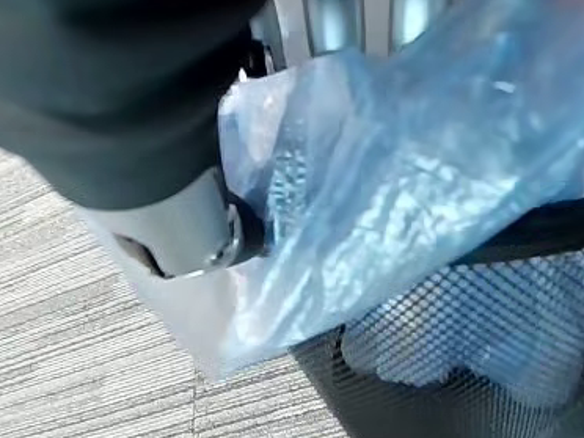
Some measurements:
<question>Compute the depth of the spot at x=256, y=233 in camera coordinates. Roughly is fine. Write numbers in words.</question>
<answer>Ten centimetres</answer>
<question>what is the distance from camera to the spot at x=474, y=197 minus the distance to the spot at x=175, y=93
Roughly is fine. Write numbers in words.</question>
<answer>Two centimetres</answer>
<question>So how far away from us is the spot at x=562, y=77 in this picture? Roughly is fine. Write numbers in words.</question>
<answer>Eight centimetres</answer>
<question>So how far away from us is the spot at x=57, y=151 in this picture? Roughly is fine. Write numbers in words.</question>
<answer>Six centimetres</answer>
<question>Quick one: the spot at x=407, y=432 nearer the lens than the spot at x=99, y=393?</question>
<answer>Yes</answer>
<question>I'd like to know the distance between the spot at x=175, y=93 and the spot at x=474, y=197. Roughly is fine. Write numbers in words.</question>
<answer>Five centimetres</answer>
<question>Estimate the distance that separates the spot at x=256, y=233 and the spot at x=407, y=432. Roughly is fine. Write numbers in words.</question>
<answer>Fifteen centimetres</answer>
<question>How distant is the spot at x=99, y=393 from the spot at x=562, y=77? Roughly is fine. Write numbers in words.</question>
<answer>Fifty-two centimetres</answer>
